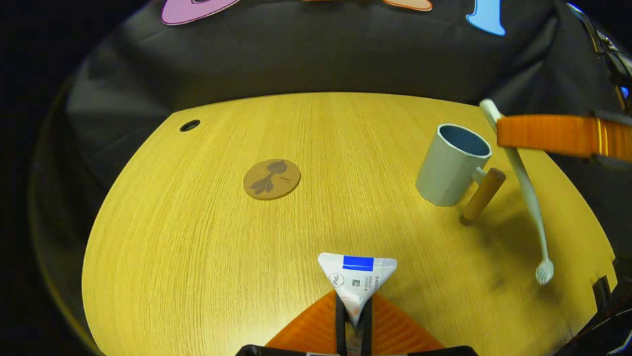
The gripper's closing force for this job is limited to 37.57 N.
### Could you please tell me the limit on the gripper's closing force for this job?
37.57 N

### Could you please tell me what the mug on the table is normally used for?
It is normally used for holding drinks.

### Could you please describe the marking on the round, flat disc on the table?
It has a darker brown plant-like design on it.

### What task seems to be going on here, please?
Handling small items at a table

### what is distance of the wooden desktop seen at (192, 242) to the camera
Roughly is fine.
Estimated at 21 centimetres.

